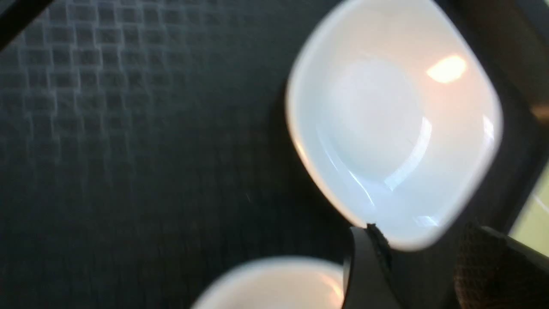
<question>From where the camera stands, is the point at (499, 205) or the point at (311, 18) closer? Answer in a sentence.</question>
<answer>The point at (311, 18) is the nearer one.</answer>
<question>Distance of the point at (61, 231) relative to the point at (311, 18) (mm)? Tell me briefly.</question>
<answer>Around 174 mm.</answer>
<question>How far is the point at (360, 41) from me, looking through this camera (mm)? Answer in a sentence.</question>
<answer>It's about 226 mm away.</answer>
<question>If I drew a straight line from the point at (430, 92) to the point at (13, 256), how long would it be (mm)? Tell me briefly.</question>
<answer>Around 240 mm.</answer>
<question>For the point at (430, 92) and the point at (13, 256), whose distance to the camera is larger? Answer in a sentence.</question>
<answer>That would be the point at (430, 92).</answer>
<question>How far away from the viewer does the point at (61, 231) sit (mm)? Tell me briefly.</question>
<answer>Depth: 180 mm.</answer>
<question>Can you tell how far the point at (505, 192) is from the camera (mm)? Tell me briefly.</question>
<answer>Roughly 276 mm.</answer>
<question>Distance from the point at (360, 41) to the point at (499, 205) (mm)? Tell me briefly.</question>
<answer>About 155 mm, straight-line.</answer>
